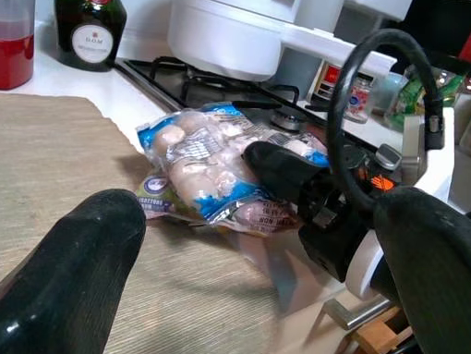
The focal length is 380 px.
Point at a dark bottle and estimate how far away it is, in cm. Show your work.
Location: (90, 12)
Edge pixels: (55, 15), (125, 10)
Size in the image = √((125 − 55)² + (15 − 10)²) = 70 px
True size ≈ 9.7 cm
Distance = focal length × true size ÷ size in the image = 380 × 9.7 ÷ 70 = 52.7 cm
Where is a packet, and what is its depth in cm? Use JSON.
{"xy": [201, 162], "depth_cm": 23.6}
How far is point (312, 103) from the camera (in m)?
0.770
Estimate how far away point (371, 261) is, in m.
0.180
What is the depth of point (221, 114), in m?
0.284
